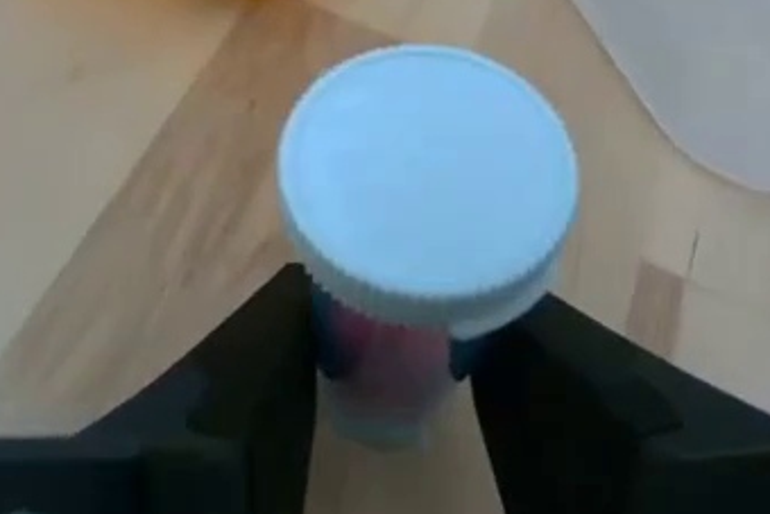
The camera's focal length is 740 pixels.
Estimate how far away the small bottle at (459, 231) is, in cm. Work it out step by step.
Actual span ≈ 2.3 cm
Edge pixels: (307, 267), (574, 205)
Span in the image = √((574 - 307)² + (267 - 205)²) = 274 px
Depth = focal length · actual span / span in the image = 740 · 2.3 / 274 = 6.2 cm
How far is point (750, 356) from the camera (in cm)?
12.9
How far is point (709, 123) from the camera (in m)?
0.16
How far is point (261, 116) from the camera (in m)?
0.14
